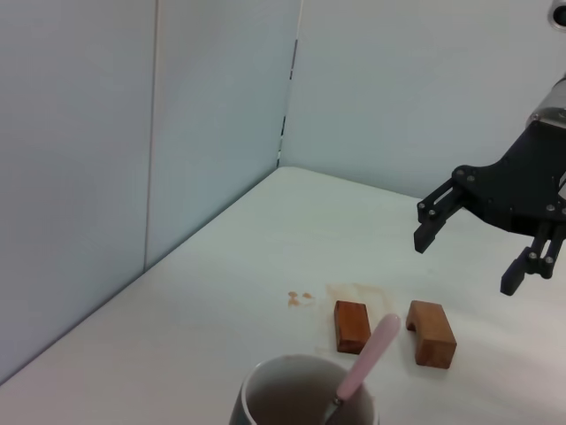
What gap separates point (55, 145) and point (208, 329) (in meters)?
0.209

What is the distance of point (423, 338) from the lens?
0.468 m

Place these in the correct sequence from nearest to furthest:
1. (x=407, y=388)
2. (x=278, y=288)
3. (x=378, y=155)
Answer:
(x=407, y=388)
(x=278, y=288)
(x=378, y=155)

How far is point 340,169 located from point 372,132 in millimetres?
81

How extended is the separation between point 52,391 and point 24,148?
180 millimetres

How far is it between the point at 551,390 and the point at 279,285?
0.266 metres

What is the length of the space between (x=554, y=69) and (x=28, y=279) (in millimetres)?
672

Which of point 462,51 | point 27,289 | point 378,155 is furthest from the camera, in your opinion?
point 378,155

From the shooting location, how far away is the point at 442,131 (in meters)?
0.790

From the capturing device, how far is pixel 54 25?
1.109 ft

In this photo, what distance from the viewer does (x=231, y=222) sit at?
68.2 centimetres

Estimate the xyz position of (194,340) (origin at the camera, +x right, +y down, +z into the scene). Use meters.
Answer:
(-0.072, 0.110, 0.470)

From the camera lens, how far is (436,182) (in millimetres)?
828

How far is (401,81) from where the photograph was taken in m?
0.773

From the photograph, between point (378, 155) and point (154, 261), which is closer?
point (154, 261)

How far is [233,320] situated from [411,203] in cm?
41.2

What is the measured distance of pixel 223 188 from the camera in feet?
2.261

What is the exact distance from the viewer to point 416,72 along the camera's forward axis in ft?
2.496

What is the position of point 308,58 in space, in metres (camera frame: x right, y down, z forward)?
(0.046, -0.229, 0.796)

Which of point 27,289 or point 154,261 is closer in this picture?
point 27,289

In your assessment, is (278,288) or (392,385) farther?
(278,288)

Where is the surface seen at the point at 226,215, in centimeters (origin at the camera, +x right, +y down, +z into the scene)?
(-6.5, 0.1, 69.8)

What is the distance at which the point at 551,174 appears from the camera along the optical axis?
0.337 metres
